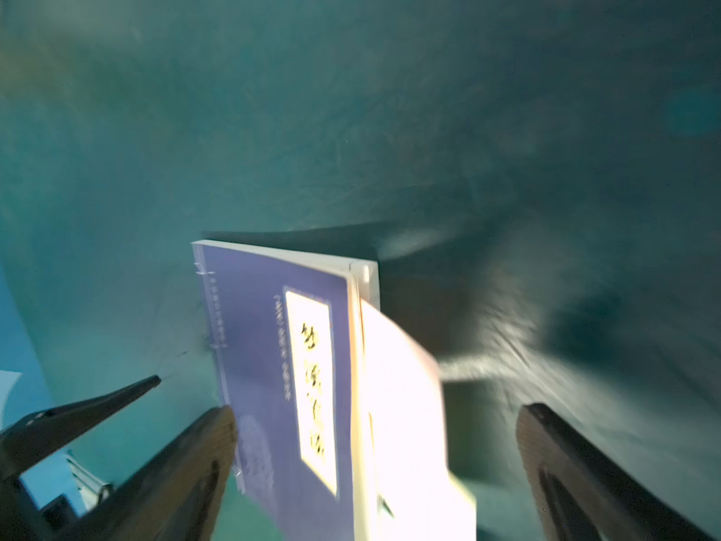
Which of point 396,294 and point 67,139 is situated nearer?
point 396,294

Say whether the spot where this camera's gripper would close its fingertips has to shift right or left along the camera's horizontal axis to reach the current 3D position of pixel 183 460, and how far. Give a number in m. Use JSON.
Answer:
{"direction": "left", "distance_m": 0.050}

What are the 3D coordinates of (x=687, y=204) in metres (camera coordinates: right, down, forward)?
(0.095, -0.018, 0.085)

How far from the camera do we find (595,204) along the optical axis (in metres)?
0.095

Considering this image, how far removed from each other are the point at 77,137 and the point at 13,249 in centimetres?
34.7

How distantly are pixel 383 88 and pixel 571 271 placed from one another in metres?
0.095

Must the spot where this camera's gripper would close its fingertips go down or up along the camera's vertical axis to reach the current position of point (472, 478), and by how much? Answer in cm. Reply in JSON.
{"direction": "down", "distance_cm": 4.2}

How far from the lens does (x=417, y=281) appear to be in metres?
0.134

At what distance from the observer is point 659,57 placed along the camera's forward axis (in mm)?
80

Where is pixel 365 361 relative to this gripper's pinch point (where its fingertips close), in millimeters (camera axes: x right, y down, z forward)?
(-5, -11, 37)

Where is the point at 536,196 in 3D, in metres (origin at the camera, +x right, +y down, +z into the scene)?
(0.061, -0.024, 0.103)

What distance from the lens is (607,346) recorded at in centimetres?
10.3

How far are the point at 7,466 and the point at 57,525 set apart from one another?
4.9cm

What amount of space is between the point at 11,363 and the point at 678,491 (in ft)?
2.720

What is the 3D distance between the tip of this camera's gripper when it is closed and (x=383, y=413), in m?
0.038

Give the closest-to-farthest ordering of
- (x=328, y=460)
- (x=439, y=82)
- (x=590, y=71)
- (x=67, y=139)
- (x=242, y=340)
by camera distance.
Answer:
1. (x=590, y=71)
2. (x=439, y=82)
3. (x=328, y=460)
4. (x=242, y=340)
5. (x=67, y=139)

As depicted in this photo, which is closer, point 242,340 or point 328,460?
point 328,460

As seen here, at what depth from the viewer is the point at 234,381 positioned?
0.211 meters

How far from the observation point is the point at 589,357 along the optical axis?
10.6 centimetres

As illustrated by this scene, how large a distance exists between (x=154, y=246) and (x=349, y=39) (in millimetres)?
208

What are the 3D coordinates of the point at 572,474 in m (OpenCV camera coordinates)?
(0.053, 0.047, 0.076)

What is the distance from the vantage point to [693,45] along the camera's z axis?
0.077 meters

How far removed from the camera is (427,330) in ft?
0.448

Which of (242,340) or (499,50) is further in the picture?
(242,340)

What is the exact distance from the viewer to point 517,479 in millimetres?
132

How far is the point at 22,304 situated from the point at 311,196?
2.143ft

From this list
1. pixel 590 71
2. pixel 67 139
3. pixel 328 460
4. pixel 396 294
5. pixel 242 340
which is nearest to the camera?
pixel 590 71
